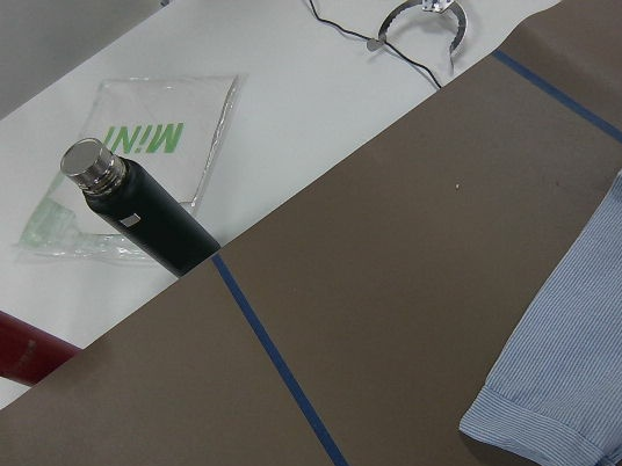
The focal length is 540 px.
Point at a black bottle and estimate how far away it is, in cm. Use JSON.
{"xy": [122, 194], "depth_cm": 56.0}
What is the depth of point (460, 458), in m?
0.440
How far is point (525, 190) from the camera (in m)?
0.537
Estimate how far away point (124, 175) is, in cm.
56.1
